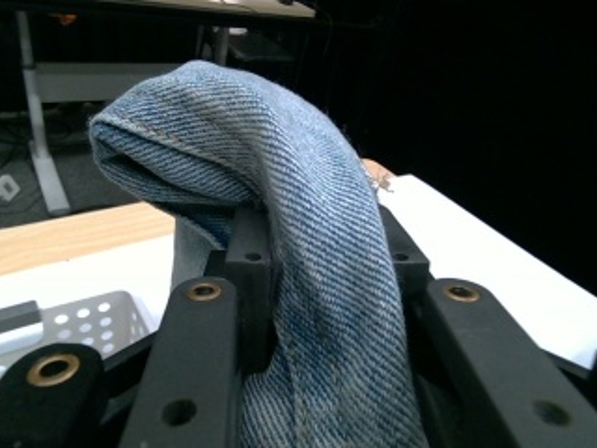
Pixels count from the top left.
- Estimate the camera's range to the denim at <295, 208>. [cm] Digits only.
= 7.9
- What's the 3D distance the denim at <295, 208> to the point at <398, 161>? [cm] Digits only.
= 139.7
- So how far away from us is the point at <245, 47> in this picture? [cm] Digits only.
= 212.8
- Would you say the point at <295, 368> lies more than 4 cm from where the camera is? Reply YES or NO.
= YES
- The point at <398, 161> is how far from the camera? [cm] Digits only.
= 141.6
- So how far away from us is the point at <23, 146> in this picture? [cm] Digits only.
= 179.8
